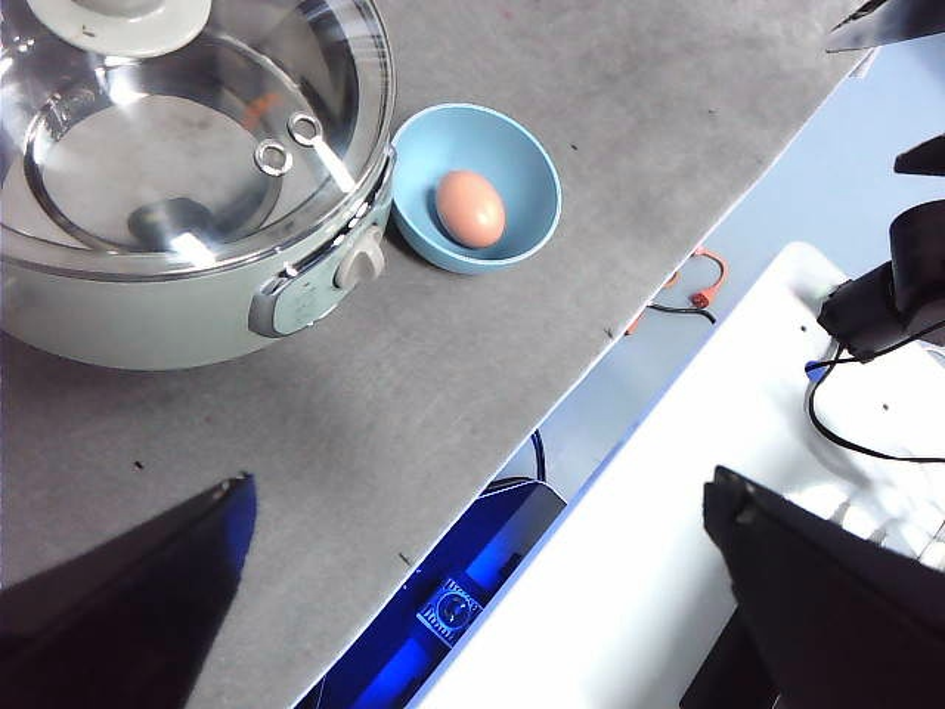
tool-frame up/down offset to the small brown oval egg at (470,207): up by 5 mm
